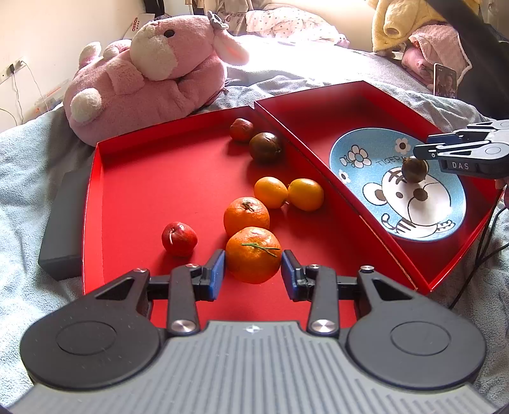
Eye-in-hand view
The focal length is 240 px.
Operator: Without touching the camera, which way should the blue cartoon plate at (426, 210) be moved sideways so that it's centred horizontally in the frame?
1. left
2. right
Robot: 1.
Operator: In the wrist camera's frame, what's the left/right, up/down and forward/back translation from the blue cartoon plate at (426, 210) to the pink plush toy at (154, 79)?
1. 40.9 cm left / 23.5 cm down / 11.9 cm forward
2. 40.9 cm right / 23.5 cm up / 11.9 cm forward
3. 40.9 cm left / 23.5 cm up / 11.9 cm forward
4. 40.9 cm right / 23.5 cm down / 11.9 cm forward
Robot: 3.
Operator: Which way must the pink plush toy move to reach the dark round fruit at (266, 150), left or right?
1. right
2. left
Robot: 1.
